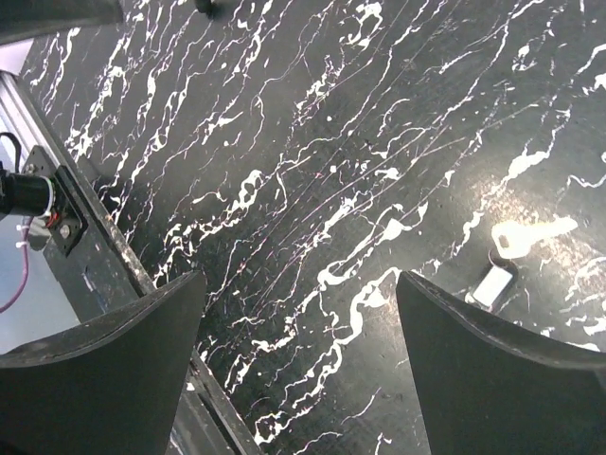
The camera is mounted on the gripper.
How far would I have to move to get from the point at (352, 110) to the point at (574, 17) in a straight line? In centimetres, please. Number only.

17.2

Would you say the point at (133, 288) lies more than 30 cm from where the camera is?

Yes.

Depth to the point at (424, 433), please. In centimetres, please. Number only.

29.9

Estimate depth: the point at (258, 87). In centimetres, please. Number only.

39.4

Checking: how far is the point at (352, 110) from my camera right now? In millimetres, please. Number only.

341

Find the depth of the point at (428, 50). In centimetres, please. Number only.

31.0

